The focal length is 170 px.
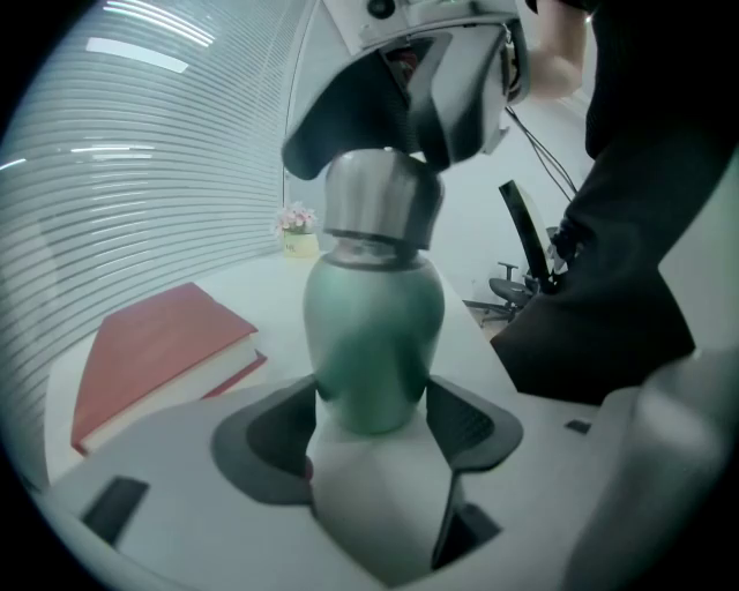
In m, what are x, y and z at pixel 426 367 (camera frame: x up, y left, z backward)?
(-0.040, -0.030, -0.087)

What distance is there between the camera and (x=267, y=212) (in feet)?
1.924

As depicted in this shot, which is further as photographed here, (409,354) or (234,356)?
(234,356)

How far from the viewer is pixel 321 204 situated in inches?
37.39

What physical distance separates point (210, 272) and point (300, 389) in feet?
1.791

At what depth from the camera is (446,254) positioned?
1.852 metres

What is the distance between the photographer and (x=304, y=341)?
18.4 centimetres

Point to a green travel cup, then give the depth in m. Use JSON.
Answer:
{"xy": [375, 329], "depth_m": 0.063}

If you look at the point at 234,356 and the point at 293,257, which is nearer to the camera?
the point at 234,356

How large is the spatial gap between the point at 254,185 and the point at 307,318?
2.260 ft

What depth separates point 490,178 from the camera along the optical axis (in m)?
1.426

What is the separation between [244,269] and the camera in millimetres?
449

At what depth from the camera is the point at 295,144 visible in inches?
2.69

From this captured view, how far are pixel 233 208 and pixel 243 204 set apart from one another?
41mm

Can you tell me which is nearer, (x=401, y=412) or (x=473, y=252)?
(x=401, y=412)

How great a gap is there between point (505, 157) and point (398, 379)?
2395 millimetres

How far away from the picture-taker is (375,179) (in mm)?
49

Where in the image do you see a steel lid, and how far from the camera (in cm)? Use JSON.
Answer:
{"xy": [380, 197], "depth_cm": 5.1}

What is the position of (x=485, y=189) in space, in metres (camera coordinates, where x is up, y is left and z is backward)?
(1.111, -1.219, -1.490)
